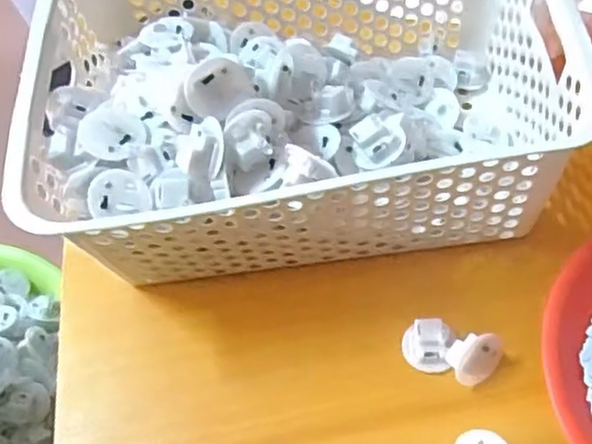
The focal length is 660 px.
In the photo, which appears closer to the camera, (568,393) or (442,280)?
(568,393)

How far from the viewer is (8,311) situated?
0.580 metres

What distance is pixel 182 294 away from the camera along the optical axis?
16.51 inches

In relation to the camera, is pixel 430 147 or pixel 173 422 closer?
pixel 173 422

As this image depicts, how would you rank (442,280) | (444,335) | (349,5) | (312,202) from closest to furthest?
(312,202)
(444,335)
(442,280)
(349,5)

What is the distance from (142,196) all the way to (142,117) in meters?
0.051

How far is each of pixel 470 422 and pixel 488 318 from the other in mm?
64

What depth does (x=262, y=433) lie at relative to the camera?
376mm

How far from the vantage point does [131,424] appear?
1.246 ft

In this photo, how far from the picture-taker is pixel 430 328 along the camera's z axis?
37.3cm

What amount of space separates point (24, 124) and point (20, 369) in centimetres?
27.8

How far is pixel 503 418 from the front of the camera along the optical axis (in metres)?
0.359

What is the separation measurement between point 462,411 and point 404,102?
21.2cm

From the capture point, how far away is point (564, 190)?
0.427 meters

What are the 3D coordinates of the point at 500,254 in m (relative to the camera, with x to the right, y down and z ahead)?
(0.131, 0.021, 0.410)

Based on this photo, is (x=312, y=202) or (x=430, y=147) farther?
(x=430, y=147)

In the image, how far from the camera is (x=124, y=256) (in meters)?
0.372

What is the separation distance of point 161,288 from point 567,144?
25.6 cm

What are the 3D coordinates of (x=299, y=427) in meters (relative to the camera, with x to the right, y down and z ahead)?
(0.002, 0.118, 0.377)

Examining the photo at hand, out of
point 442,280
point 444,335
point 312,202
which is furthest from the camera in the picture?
point 442,280

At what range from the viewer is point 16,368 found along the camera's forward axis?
1.821 feet

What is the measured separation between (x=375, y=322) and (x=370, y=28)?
22.0 cm

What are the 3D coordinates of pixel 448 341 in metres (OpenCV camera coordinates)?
(0.087, 0.069, 0.371)
